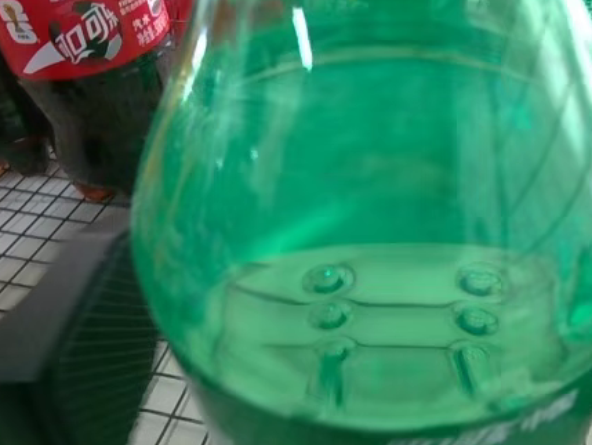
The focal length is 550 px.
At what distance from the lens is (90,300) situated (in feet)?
0.216

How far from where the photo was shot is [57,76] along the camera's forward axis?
0.637 feet

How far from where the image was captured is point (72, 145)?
226 mm

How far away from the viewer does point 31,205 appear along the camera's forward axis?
11.28 inches

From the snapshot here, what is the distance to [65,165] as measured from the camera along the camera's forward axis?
235mm

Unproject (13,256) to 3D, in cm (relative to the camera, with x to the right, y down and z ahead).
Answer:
(-13.0, 1.5, 25.7)

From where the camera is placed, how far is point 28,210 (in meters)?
0.284

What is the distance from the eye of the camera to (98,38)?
0.188m

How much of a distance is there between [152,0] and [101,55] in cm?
2.8

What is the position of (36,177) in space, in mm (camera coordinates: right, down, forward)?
(-142, -25, 304)

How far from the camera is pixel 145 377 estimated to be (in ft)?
0.261

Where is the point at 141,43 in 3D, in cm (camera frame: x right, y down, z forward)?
(-5.6, -6.6, 19.9)

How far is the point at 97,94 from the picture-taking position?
206 millimetres
